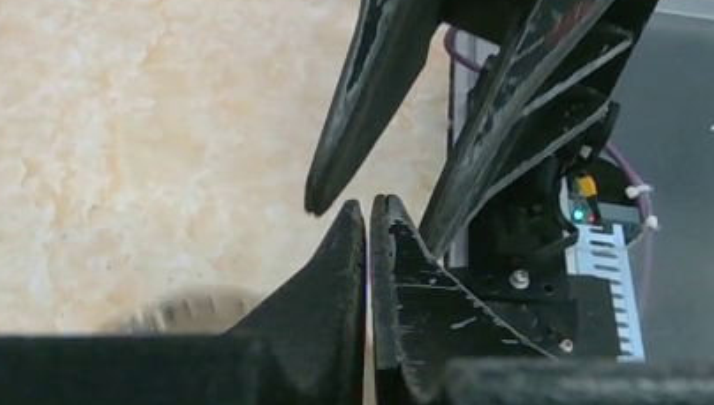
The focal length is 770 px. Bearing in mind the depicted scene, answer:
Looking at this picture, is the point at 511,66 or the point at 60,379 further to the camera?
the point at 511,66

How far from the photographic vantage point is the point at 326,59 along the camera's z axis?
657 millimetres

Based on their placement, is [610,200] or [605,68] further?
[610,200]

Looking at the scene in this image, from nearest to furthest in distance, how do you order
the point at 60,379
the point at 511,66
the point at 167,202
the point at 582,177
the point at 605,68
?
the point at 60,379, the point at 511,66, the point at 605,68, the point at 167,202, the point at 582,177

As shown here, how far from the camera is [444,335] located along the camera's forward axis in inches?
3.43

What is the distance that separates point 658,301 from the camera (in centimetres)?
53.1

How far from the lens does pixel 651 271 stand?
547 mm

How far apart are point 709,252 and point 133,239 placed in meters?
0.41

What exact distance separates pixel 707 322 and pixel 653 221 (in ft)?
0.27

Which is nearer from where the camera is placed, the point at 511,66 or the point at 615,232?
the point at 511,66

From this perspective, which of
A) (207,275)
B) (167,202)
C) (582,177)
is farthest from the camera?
(582,177)

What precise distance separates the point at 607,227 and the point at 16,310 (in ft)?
1.34

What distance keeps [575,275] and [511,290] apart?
52 millimetres

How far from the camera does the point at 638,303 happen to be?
20.85 inches

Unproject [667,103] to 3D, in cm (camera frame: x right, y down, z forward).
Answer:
(27.2, -8.7, 65.8)

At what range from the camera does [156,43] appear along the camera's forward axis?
0.65 meters

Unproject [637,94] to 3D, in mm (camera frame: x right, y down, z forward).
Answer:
(247, -95, 660)

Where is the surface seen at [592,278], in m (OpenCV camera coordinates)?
(0.164, 0.052, 0.537)

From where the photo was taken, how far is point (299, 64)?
64.9 centimetres

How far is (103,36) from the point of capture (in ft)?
2.12

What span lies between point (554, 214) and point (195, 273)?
0.26m

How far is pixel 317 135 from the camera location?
0.60 meters

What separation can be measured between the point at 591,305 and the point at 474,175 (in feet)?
1.30
